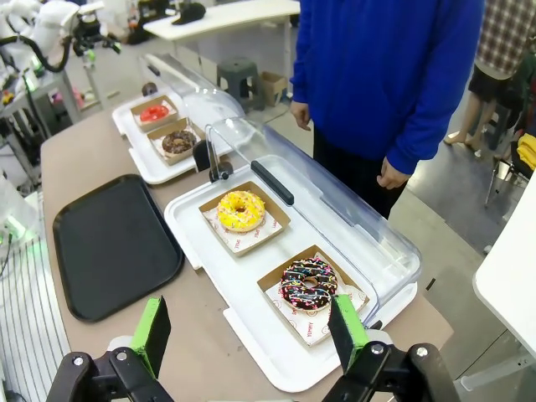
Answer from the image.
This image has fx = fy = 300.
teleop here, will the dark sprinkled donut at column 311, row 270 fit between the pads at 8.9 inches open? yes
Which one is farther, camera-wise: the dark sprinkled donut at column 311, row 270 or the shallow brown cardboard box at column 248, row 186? the shallow brown cardboard box
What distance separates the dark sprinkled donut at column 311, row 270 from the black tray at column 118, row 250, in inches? 15.6 inches
